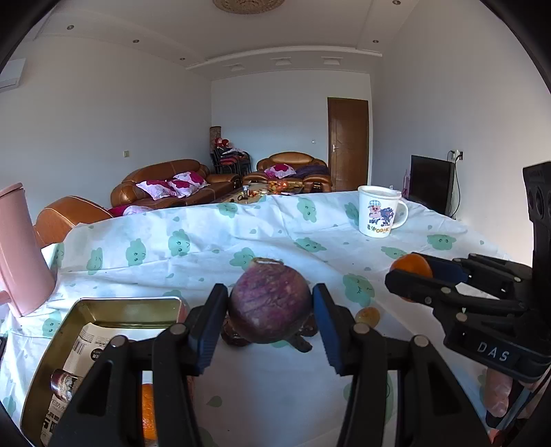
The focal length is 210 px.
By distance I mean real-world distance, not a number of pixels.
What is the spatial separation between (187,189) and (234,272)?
2.593 meters

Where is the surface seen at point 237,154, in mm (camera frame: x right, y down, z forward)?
(-655, -1622, 3996)

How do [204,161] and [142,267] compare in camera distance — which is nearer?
[142,267]

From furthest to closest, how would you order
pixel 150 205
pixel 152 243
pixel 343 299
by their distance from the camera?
1. pixel 150 205
2. pixel 152 243
3. pixel 343 299

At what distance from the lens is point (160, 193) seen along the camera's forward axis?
2.170 metres

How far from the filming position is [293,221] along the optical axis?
0.447 meters

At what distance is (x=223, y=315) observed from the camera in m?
0.102

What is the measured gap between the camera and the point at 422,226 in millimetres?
381

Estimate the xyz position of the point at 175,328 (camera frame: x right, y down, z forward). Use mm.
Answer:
(-39, 39, 75)

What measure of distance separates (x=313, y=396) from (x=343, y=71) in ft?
16.388

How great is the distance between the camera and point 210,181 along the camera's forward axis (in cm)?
338.5

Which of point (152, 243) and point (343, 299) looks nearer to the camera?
point (343, 299)

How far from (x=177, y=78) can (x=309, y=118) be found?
274.9 cm

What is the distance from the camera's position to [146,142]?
255.3 centimetres

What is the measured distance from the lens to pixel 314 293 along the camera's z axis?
0.371ft

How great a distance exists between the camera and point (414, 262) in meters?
0.127

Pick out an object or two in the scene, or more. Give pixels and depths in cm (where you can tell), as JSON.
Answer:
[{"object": "small jar", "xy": [64, 382]}, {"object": "purple round fruit", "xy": [270, 306], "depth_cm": 9.9}, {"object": "open gold tin", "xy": [86, 311]}, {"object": "small yellow fruit", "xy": [367, 315], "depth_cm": 19.1}]

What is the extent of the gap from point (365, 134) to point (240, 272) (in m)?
4.508
